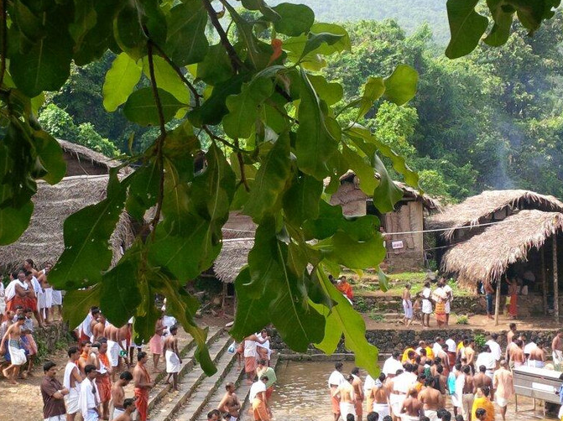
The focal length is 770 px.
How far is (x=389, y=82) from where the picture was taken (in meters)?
1.67

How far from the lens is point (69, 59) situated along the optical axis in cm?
160

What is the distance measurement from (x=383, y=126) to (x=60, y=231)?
13.9 metres

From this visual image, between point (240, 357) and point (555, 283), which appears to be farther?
point (555, 283)

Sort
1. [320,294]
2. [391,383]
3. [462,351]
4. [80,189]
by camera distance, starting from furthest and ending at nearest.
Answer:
[80,189], [462,351], [391,383], [320,294]

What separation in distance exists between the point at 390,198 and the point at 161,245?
482mm

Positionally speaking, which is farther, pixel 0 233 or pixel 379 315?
pixel 379 315

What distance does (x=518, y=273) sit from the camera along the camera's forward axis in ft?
73.0

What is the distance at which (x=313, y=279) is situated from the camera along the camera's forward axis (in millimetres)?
1533

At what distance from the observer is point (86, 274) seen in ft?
5.26

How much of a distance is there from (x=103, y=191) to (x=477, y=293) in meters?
10.5

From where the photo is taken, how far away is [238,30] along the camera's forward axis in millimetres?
1588

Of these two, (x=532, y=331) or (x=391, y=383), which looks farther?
(x=532, y=331)

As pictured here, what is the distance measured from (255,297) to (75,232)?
1.41ft

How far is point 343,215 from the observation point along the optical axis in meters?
1.60

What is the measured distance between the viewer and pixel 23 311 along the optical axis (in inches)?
441

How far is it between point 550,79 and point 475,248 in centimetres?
2349

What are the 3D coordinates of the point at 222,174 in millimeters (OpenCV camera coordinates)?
(-123, -76, 1591)

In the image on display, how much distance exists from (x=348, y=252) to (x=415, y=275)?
21680mm

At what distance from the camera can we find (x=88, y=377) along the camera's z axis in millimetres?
9013

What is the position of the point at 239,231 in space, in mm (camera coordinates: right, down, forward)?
(-1202, 585, 21846)

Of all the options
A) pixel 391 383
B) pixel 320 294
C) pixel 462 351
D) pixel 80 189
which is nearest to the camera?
pixel 320 294

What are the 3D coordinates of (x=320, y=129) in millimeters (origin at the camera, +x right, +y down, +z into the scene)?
(65, -139, 1320)
